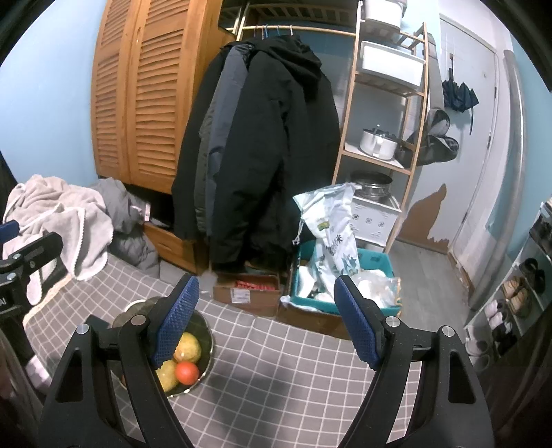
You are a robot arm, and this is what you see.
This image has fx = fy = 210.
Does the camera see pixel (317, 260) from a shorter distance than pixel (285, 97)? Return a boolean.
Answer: false
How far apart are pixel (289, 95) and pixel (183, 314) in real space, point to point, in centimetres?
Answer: 61.2 centimetres
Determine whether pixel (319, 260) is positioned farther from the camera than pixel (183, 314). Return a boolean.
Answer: true
